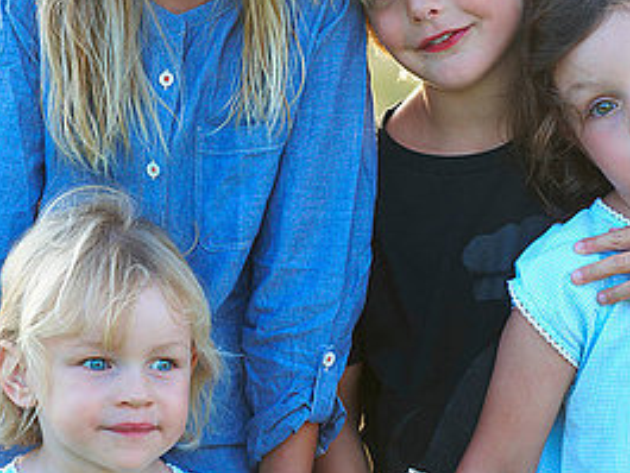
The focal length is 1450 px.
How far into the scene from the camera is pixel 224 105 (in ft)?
7.93

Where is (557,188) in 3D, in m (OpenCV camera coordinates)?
(0.42, -0.08, 2.53)

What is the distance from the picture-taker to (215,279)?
7.97 ft

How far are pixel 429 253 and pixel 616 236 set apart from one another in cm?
38

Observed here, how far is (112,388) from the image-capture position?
2.21 metres

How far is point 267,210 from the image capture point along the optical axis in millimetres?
2468

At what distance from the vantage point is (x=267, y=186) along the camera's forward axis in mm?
2423

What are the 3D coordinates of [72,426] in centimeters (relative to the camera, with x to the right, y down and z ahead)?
(-37, 29, 221)

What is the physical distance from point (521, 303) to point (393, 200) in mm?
365

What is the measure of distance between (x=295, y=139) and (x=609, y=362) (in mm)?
622

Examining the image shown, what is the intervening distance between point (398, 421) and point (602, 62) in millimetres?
756

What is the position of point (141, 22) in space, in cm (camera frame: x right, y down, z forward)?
(-30, -36, 245)

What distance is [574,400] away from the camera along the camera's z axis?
2.36 m

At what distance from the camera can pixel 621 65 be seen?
7.57 feet

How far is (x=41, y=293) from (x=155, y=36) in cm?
50

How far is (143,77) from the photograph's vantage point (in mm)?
2415

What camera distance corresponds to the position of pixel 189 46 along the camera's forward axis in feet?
8.04

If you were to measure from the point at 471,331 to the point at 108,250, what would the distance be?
0.69 m
